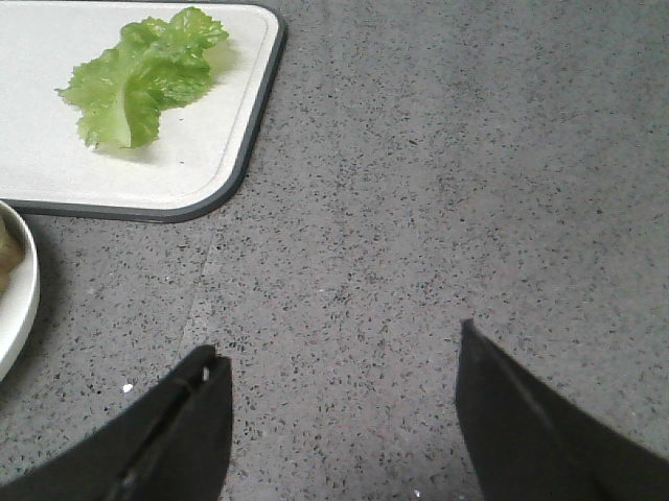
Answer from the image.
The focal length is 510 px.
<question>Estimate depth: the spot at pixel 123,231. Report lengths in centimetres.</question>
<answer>Estimated at 33.1 centimetres.</answer>
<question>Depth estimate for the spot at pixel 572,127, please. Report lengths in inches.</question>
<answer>About 14.3 inches from the camera.</answer>
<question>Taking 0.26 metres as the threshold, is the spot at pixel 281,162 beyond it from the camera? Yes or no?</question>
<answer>yes</answer>
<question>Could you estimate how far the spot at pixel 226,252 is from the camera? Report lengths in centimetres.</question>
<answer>31.6 centimetres or so.</answer>
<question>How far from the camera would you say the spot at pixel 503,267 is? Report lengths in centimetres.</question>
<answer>It's roughly 29.9 centimetres from the lens.</answer>
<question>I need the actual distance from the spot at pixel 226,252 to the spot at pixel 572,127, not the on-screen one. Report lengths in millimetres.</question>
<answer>Straight line: 253 millimetres.</answer>
